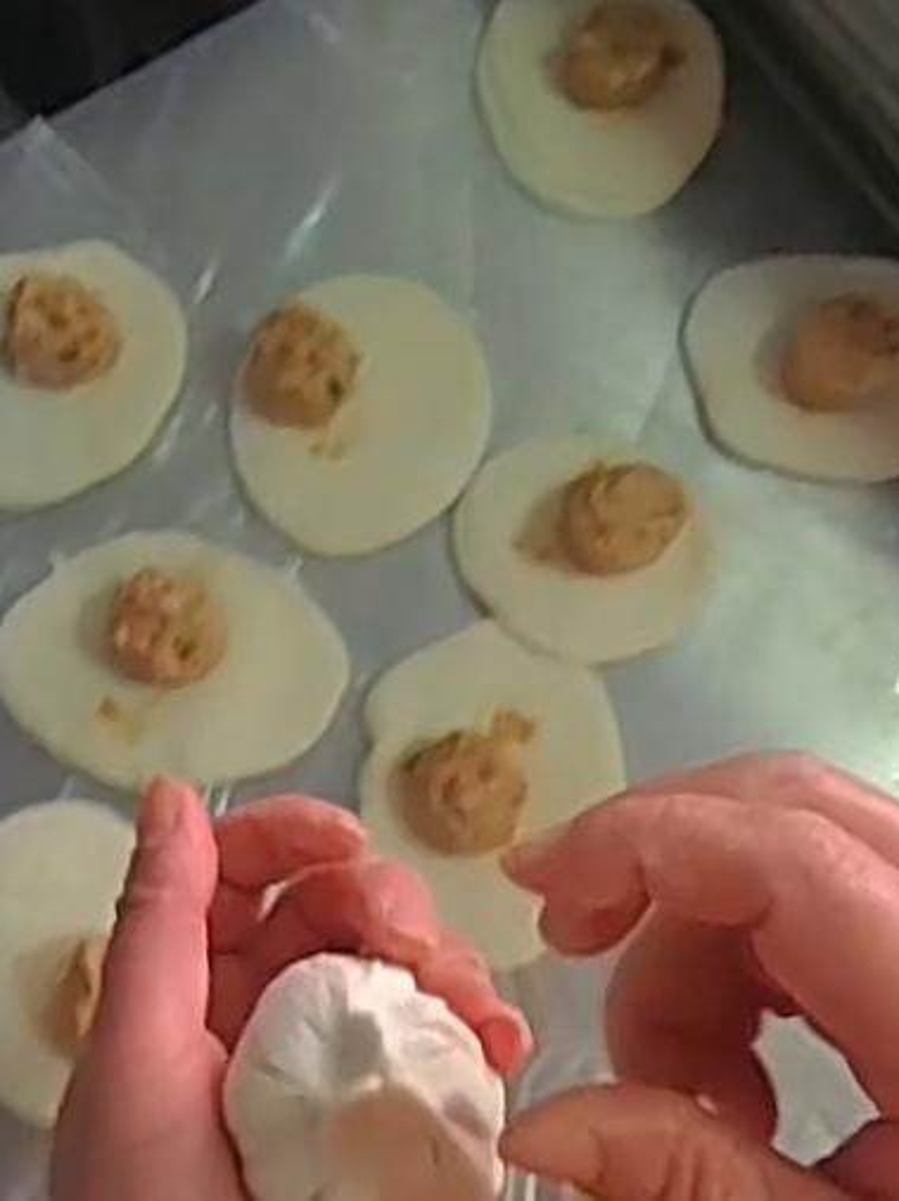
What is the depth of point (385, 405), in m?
0.554
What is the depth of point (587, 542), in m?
0.539
